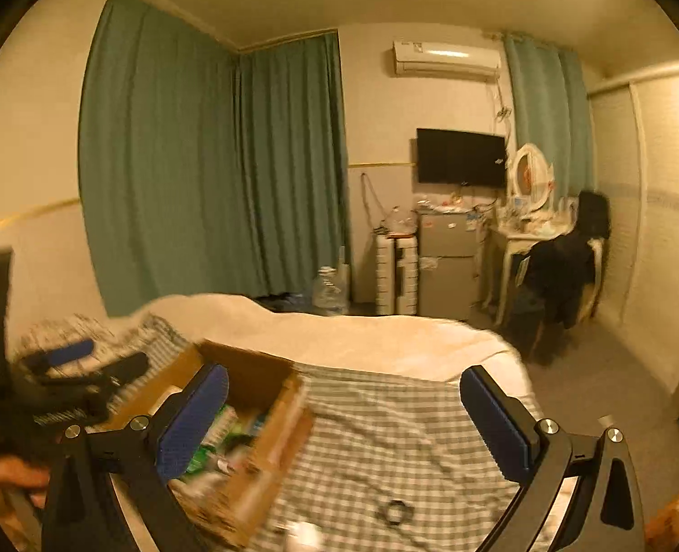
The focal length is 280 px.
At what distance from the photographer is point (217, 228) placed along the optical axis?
6.603ft

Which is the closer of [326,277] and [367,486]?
[367,486]

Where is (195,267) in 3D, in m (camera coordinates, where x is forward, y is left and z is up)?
(1.711, 0.973, 0.064)

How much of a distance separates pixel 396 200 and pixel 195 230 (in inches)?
60.24

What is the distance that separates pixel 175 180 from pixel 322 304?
128.9 centimetres

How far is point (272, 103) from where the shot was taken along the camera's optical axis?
2.089 m

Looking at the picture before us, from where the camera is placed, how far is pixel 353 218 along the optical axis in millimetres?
2287

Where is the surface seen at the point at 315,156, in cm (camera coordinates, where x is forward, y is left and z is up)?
(219.3, 20.7, 100.4)

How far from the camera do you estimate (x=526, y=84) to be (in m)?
1.540

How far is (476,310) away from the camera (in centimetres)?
212.1

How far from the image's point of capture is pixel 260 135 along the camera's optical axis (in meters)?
2.201

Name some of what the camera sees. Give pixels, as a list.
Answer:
- small ring (397, 511)

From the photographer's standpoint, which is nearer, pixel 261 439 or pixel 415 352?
pixel 261 439

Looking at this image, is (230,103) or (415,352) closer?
(415,352)

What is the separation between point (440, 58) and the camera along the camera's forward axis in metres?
1.566

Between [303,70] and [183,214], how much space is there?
1.606 metres

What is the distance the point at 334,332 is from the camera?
2.382 ft

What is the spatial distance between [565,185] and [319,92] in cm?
225.4
